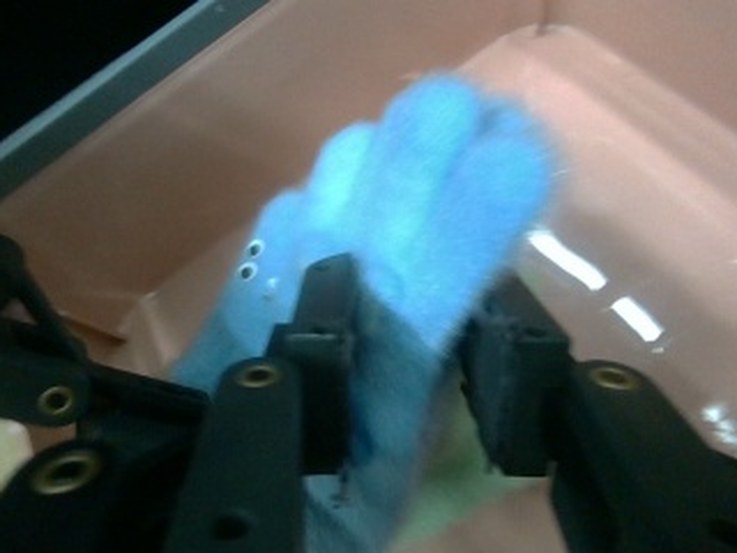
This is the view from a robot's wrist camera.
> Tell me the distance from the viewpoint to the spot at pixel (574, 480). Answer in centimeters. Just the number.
6.7
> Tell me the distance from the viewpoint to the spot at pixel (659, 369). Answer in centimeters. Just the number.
16.0
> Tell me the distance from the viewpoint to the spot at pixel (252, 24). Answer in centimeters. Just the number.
15.8
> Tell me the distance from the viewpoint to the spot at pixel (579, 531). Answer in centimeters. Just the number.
6.5
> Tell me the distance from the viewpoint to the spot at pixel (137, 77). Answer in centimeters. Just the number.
15.3
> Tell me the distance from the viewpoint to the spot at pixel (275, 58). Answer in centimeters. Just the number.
17.1
